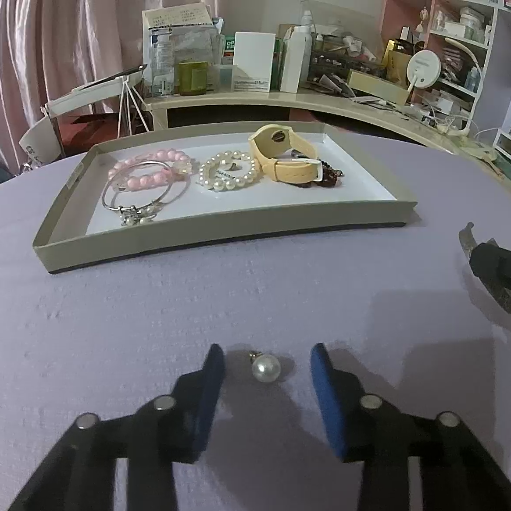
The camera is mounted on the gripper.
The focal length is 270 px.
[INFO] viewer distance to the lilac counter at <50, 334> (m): 0.12
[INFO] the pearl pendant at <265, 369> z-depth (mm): 121
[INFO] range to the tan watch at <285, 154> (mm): 281
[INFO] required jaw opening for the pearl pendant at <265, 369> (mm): 14
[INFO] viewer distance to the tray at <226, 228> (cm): 17
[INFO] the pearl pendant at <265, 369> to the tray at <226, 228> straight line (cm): 9
